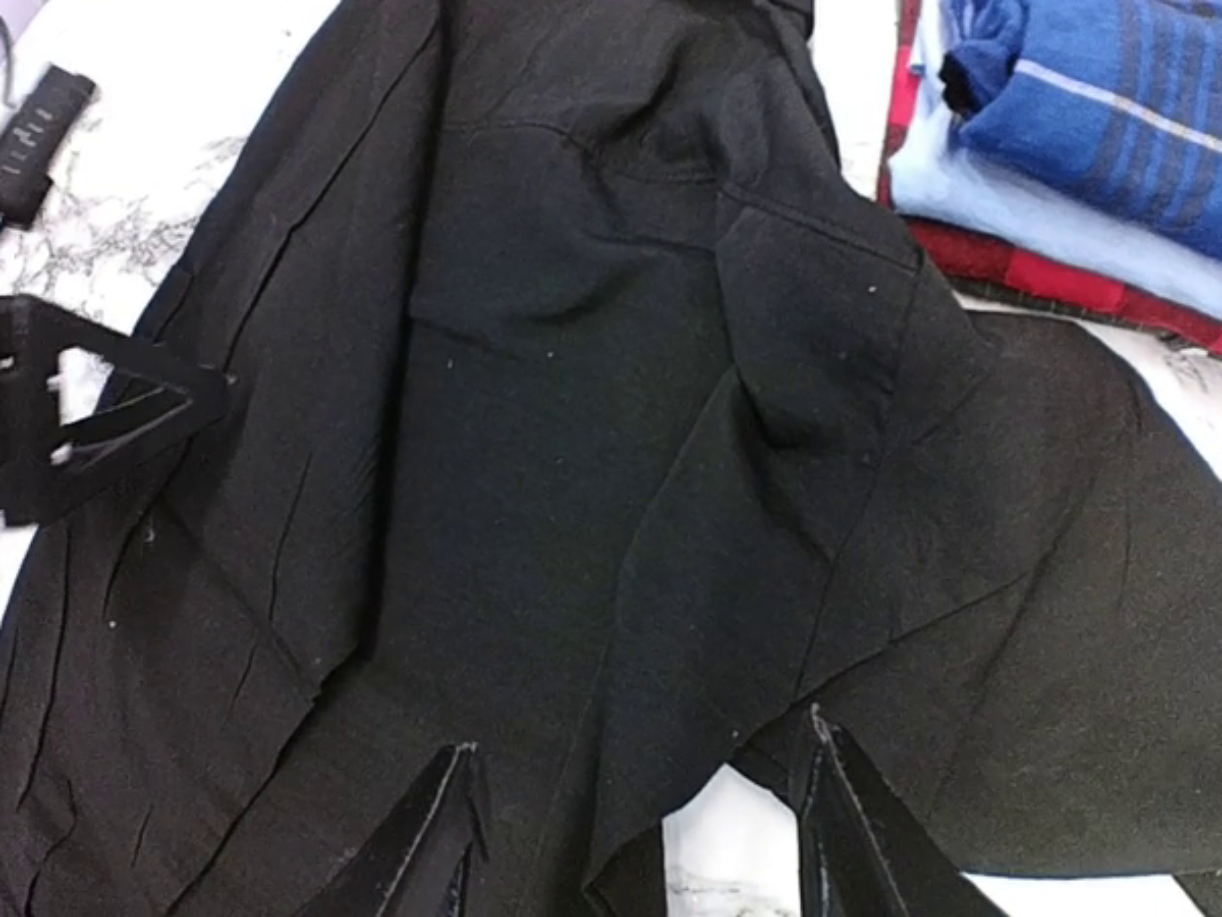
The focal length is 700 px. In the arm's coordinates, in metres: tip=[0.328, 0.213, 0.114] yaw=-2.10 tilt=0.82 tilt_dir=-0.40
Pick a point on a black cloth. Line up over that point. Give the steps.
Black cloth: pixel (622, 449)
Where the gripper would land: (668, 731)
Error right in the picture ≈ -0.013 m
Error up in the picture ≈ 0.082 m
Picture right, in the arm's axes = (cos(yaw), sin(yaw)) = (cos(-2.10), sin(-2.10)) = (-0.505, -0.863)
Picture up, in the arm's axes = (-sin(yaw), cos(yaw)) = (0.863, -0.505)
Move = error right · picture right + error up · picture up = -0.013 · (-0.505, -0.863) + 0.082 · (0.863, -0.505) = (0.077, -0.030) m
Goal = tip + move = (0.328, 0.213) + (0.077, -0.030) = (0.405, 0.183) m
Distance to move = √(0.077² + (-0.030)²) = 0.083 m
Lined up to begin with (within 0.02 m)? 0.083 ≥ 0.02, so no
